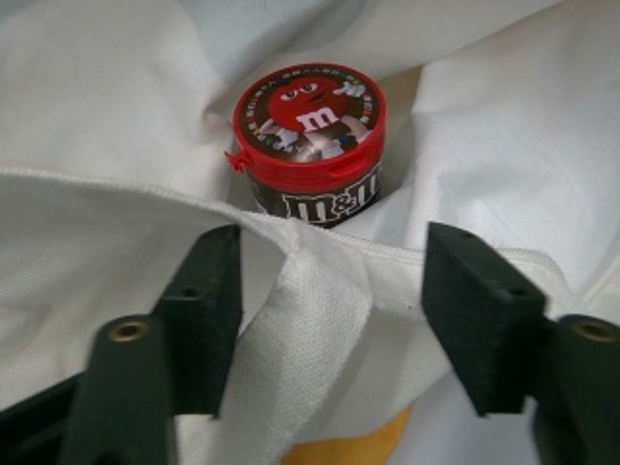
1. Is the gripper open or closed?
It is open.
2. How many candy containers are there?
There is one candy container.
3. Give me the depth of the surface at (557, 367). Reply in plain English.
Looks like 6.6 cm.
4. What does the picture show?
A dark M&M's container with a red-rimmed lid sits among folds of white fabric, with two black gripper fingers in the foreground.
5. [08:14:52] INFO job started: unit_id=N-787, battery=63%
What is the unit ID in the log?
The unit ID is N-787.
